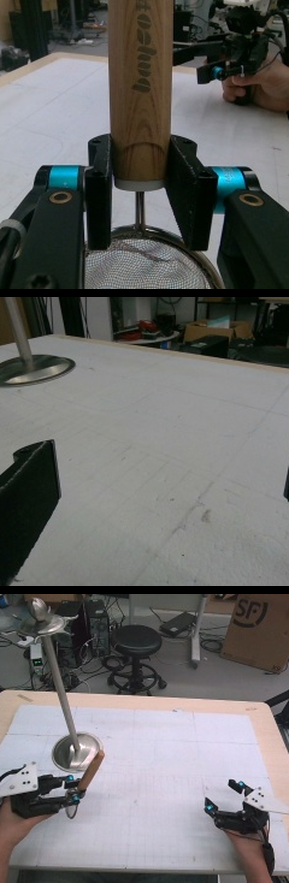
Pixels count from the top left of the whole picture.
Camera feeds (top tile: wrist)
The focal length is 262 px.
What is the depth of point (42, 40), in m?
1.43
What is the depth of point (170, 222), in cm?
24.3
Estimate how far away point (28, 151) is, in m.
0.34
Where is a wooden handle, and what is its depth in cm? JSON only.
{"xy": [140, 91], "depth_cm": 9.4}
